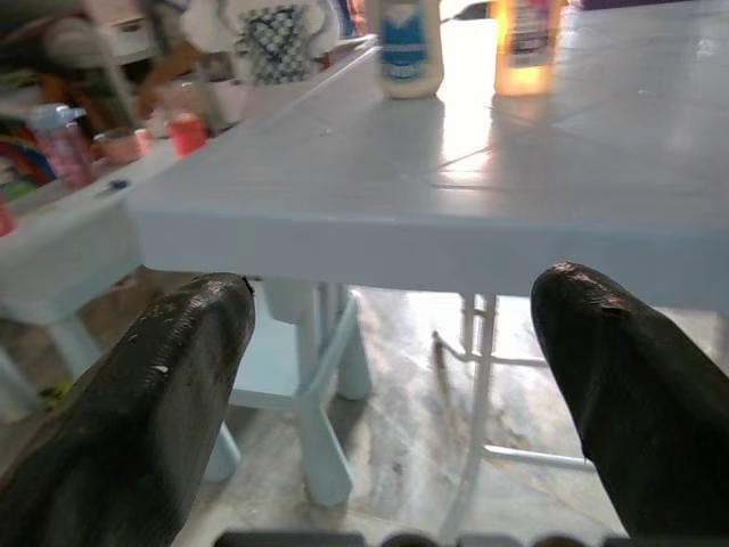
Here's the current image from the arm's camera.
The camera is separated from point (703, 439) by 5.7 centimetres.
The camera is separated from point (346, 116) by 38.4 centimetres.
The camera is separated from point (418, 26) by 35.4 centimetres.
